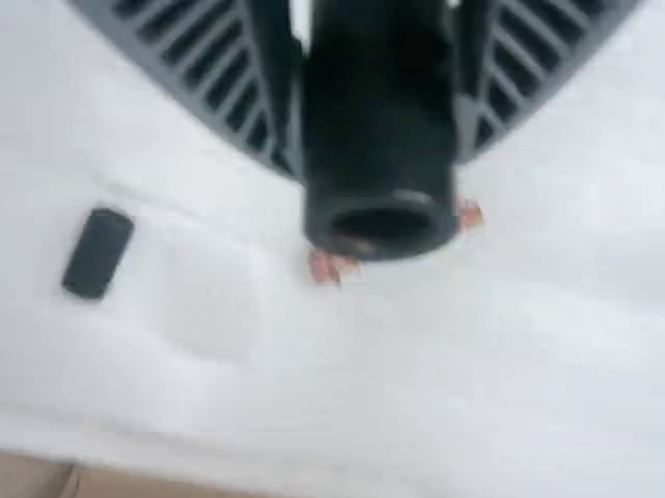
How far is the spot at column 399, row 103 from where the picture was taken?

0.103 m

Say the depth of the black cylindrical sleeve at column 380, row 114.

0.102 m

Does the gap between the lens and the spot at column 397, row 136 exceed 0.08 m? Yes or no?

yes

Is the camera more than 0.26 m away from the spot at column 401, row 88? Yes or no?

no

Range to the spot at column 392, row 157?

0.100 m

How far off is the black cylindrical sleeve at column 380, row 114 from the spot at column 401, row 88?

0.008 m

